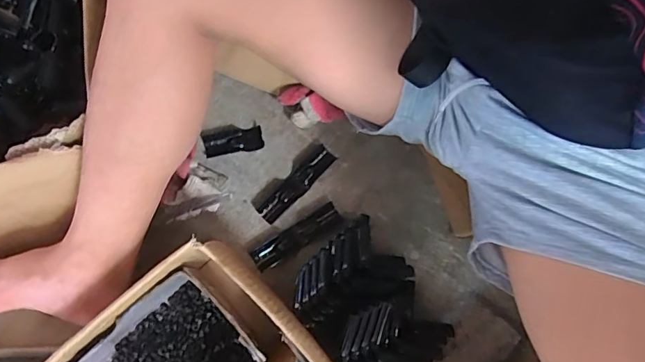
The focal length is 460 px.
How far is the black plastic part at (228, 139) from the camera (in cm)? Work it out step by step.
Endpoints: (202, 143), (262, 134)
Actual size ≈ 8.4 cm
Size in the image = √((262 - 202)² + (143 - 134)²) = 61 px
Distance from the camera = focal length × actual size / size in the image = 460 × 8.4 / 61 = 63.3 cm
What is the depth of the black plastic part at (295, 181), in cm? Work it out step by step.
Endpoints: (260, 215), (328, 149)
Actual size ≈ 12.9 cm
Size in the image = √((328 - 260)² + (215 - 149)²) = 95 px
Distance from the camera = focal length × actual size / size in the image = 460 × 12.9 / 95 = 62.5 cm
